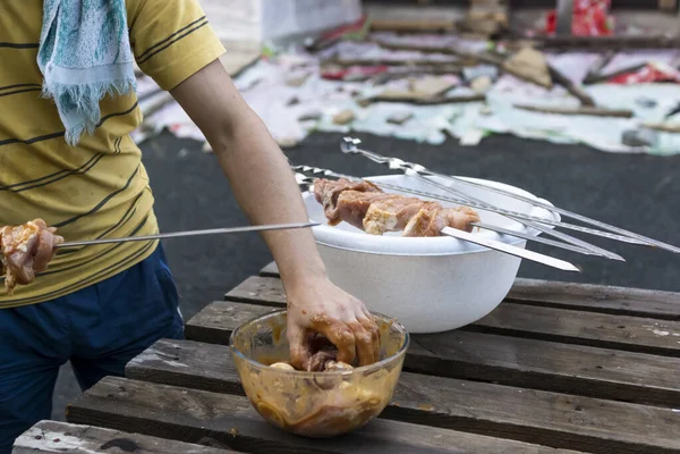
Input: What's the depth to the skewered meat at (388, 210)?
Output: 1.77 metres, roughly.
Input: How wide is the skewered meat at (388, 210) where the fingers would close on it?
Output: My estimate is 0.06 metres.
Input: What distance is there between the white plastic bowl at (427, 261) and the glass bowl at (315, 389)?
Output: Roughly 0.32 metres.
